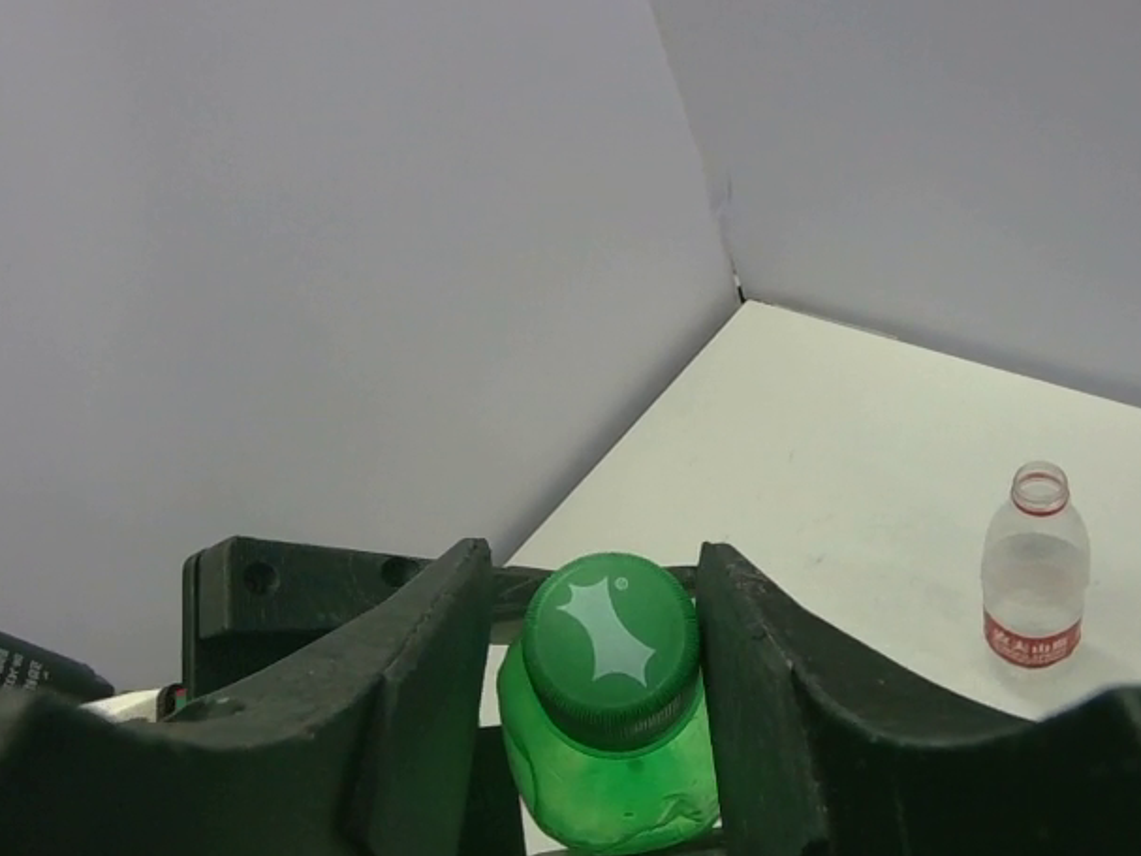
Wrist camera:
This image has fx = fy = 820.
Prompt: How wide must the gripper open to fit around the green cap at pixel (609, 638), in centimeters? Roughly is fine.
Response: 3 centimeters

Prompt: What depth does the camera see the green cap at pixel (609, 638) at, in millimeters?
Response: 130 millimeters

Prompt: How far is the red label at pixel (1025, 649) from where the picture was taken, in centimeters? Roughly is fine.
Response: 57 centimeters

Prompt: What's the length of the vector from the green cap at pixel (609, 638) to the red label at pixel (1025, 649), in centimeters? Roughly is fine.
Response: 55 centimeters

